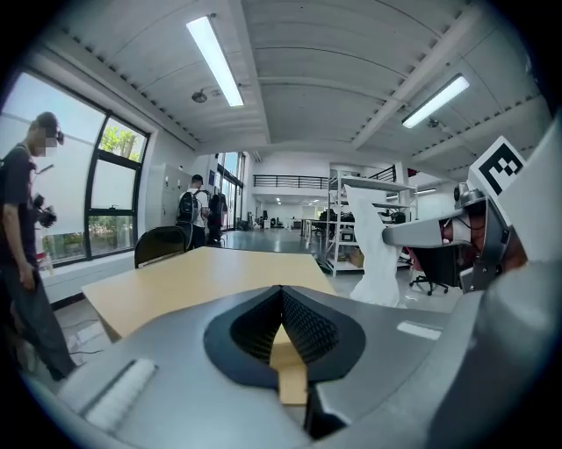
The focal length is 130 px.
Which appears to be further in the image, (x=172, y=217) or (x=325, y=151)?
(x=325, y=151)

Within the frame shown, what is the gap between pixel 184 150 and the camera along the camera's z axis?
222.2 centimetres

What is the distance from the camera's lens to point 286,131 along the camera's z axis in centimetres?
230.6

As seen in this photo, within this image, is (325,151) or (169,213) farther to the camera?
(325,151)

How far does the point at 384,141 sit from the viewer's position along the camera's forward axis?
2.12 metres

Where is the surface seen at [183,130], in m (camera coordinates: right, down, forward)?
(-1.915, -1.860, 1.954)

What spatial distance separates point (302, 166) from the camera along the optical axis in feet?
15.14

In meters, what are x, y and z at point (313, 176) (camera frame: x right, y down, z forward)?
(1.186, -1.725, 4.625)

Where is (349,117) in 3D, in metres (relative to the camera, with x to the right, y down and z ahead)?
(1.134, -1.760, 1.707)

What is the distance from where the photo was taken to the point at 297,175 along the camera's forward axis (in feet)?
15.36

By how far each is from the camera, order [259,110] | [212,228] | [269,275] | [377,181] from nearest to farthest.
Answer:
[269,275], [259,110], [377,181], [212,228]

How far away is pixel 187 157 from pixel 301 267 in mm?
3166

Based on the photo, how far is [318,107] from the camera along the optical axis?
159.5 cm

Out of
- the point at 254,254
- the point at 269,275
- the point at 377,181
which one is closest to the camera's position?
the point at 269,275

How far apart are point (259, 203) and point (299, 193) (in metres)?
1.65

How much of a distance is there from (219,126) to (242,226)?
3390 mm

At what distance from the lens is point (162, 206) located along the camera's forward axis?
5.096 feet

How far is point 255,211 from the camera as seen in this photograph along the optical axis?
5205mm

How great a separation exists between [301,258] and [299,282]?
0.36m

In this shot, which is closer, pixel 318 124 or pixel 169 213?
pixel 169 213

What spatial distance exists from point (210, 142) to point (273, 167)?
2.57 m

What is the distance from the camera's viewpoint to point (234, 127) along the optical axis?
214.2cm

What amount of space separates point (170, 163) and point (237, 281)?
271.0cm
